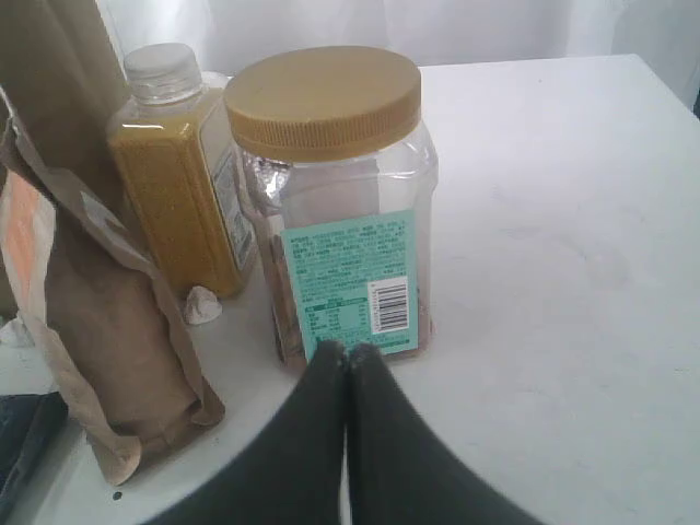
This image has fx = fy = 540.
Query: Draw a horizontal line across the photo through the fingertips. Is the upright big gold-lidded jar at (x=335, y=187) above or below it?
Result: above
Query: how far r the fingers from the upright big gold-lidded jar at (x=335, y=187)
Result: approximately 13.4 centimetres
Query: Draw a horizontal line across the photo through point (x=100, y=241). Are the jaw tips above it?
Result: no
